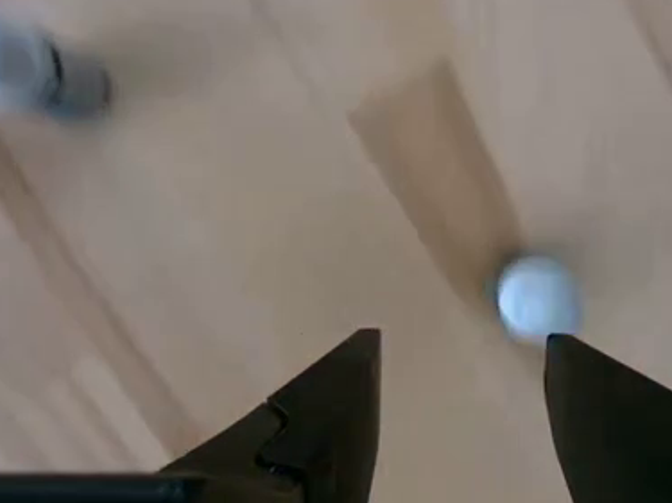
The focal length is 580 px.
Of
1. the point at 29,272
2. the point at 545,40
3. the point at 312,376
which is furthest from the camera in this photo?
the point at 29,272

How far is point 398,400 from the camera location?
15.9cm

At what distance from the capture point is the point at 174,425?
0.547 ft

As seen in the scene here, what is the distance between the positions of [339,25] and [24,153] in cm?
9.0

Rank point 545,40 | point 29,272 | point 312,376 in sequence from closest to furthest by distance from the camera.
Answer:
point 312,376 → point 545,40 → point 29,272

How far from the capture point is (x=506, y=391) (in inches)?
6.13

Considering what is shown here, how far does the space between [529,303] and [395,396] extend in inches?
2.20

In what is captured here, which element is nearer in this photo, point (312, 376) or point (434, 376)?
point (312, 376)

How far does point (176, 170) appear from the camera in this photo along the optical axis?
162 millimetres

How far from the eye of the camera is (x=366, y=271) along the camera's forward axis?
0.518 feet

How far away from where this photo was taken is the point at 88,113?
0.524 feet

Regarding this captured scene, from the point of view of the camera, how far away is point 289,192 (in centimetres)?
15.9

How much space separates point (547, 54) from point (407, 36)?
0.04 meters

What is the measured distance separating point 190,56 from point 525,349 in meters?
0.12

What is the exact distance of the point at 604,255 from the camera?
0.492ft

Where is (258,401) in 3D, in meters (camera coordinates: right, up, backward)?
(-0.021, -0.041, -0.164)

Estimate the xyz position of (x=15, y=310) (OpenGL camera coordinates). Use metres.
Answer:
(-0.085, -0.016, -0.169)

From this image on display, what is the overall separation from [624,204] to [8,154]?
0.17m

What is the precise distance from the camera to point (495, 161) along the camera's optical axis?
15.2 cm

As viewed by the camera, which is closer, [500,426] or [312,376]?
[312,376]

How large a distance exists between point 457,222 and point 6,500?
5.12 inches

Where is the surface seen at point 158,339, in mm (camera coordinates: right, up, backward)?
(-47, -24, -166)

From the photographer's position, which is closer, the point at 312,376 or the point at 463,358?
the point at 312,376
